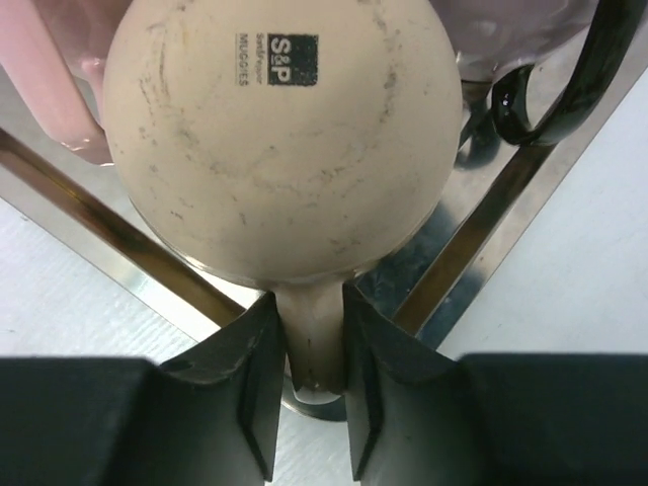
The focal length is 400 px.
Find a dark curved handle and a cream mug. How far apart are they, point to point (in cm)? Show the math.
Dark curved handle: pixel (618, 17), depth ≈ 10.8 cm
Cream mug: pixel (281, 132), depth ≈ 9.2 cm
Offset in the image plane ≈ 9.7 cm
Depth offset = 10.8 − 9.2 = 1.6 cm
Straight-line distance = √(offset in the image plane² + depth offset²) = √(9.7² + 1.6²) = 9.8 cm
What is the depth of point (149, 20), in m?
0.091
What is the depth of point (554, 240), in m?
0.181
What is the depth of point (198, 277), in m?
0.170
